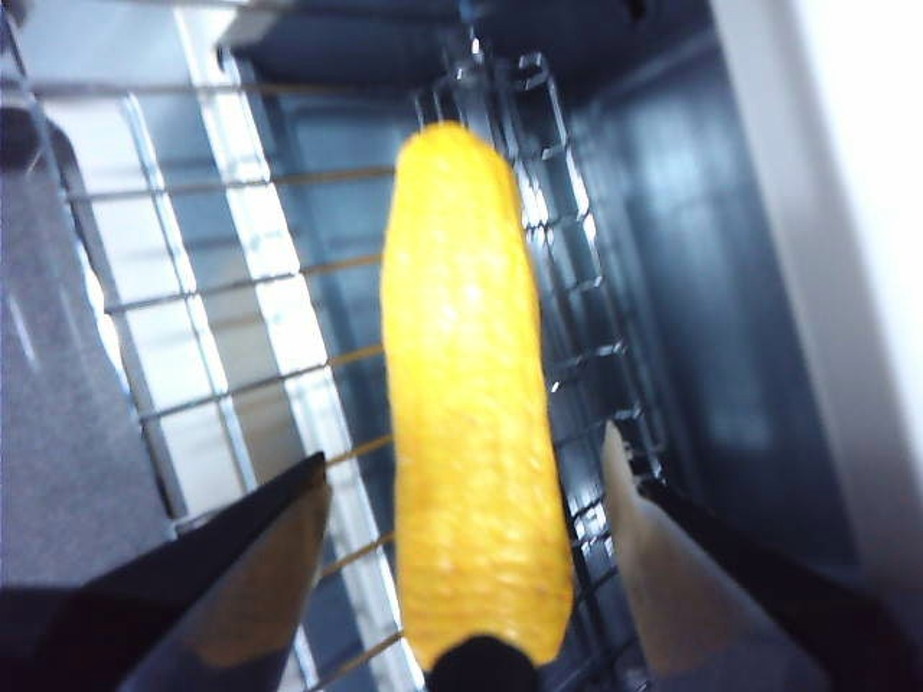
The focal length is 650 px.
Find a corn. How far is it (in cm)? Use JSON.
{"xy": [469, 434], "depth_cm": 13.2}
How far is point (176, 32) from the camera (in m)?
0.183
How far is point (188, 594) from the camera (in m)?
0.078
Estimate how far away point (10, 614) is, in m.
0.054
